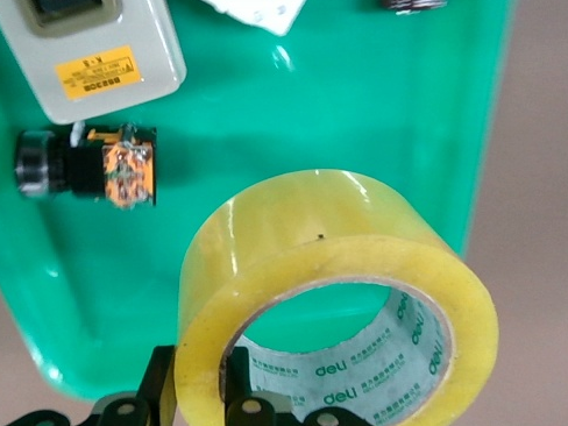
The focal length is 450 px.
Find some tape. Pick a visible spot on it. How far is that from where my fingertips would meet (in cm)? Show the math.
Where the fingertips would meet: pixel (201, 372), depth ≈ 16.4 cm
Tape: pixel (302, 232), depth ≈ 13.3 cm
Ahead = object depth - fingertip depth = 13.3 - 16.4 = -3.1 cm
Right of the fingertips ≈ 3.2 cm
Down from the fingertips ≈ -5.3 cm
Total distance = sqrt(ahead^2 + right^2 + down^2) = sqrt((-3.1)^2 + 3.2^2 + (-5.3)^2) = 6.9 cm
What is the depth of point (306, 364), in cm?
20.5
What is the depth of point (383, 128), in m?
0.246
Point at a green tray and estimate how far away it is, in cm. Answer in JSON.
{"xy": [369, 91], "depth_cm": 23.4}
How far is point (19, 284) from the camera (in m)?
0.248
